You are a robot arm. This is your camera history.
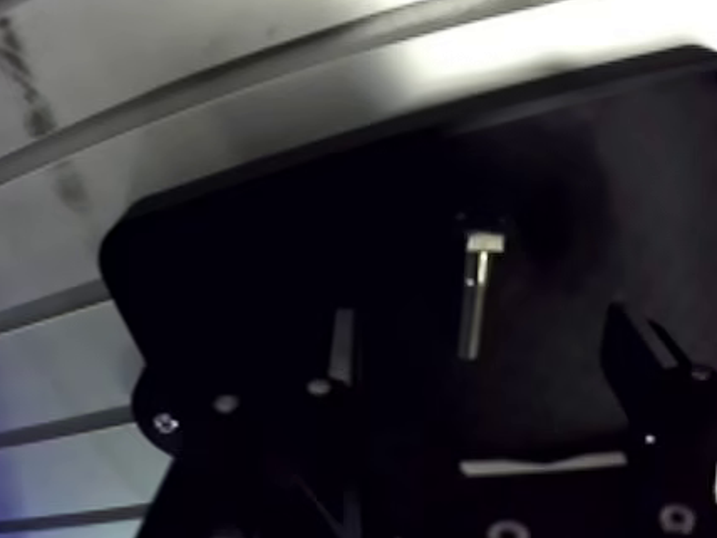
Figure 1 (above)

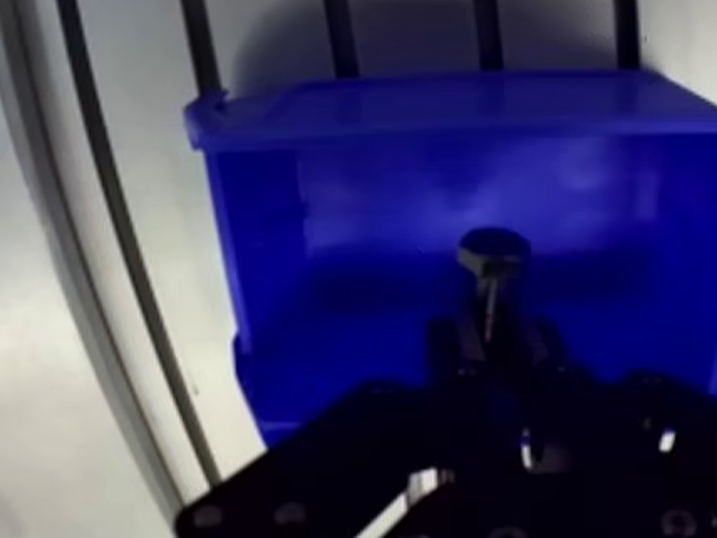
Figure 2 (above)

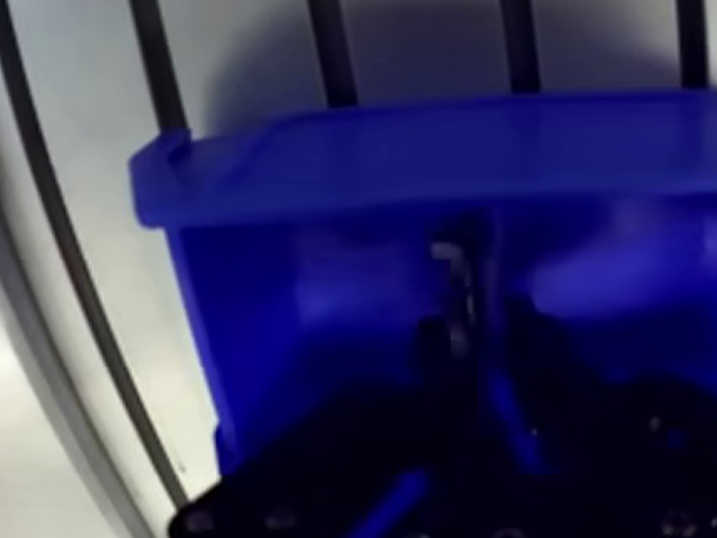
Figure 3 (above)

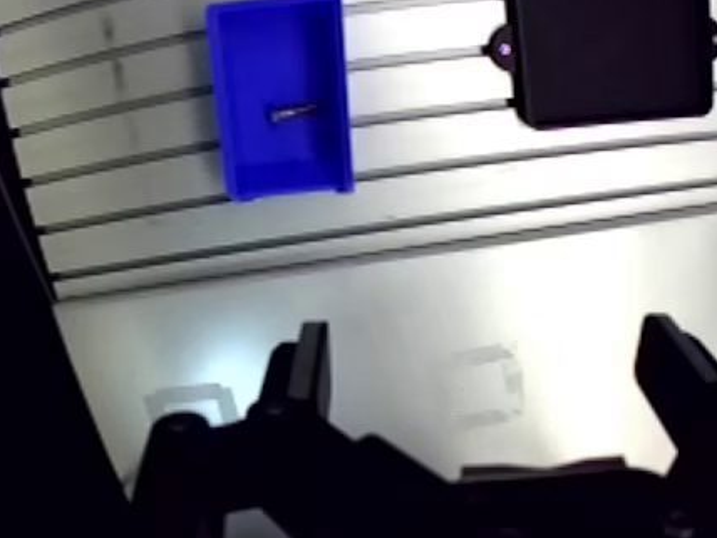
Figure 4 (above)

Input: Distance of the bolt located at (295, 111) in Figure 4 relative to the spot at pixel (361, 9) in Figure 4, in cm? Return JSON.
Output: {"value_cm": 10.6}
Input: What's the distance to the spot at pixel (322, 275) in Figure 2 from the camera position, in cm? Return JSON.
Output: {"value_cm": 24.8}
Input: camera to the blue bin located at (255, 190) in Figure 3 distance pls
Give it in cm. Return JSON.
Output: {"value_cm": 11.6}
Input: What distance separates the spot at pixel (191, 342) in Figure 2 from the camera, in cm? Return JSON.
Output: {"value_cm": 27.2}
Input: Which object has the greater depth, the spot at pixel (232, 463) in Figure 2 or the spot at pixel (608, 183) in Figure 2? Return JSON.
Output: {"value": "spot at pixel (232, 463) in Figure 2"}
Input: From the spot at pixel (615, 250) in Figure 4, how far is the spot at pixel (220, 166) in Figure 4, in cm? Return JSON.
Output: {"value_cm": 39.0}
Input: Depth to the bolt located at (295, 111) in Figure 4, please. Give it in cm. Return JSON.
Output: {"value_cm": 54.0}
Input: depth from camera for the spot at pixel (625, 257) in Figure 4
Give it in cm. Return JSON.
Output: {"value_cm": 60.9}
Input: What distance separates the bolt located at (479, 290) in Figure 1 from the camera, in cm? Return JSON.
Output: {"value_cm": 18.4}
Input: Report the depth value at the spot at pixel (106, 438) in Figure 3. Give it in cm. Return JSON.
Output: {"value_cm": 23.9}
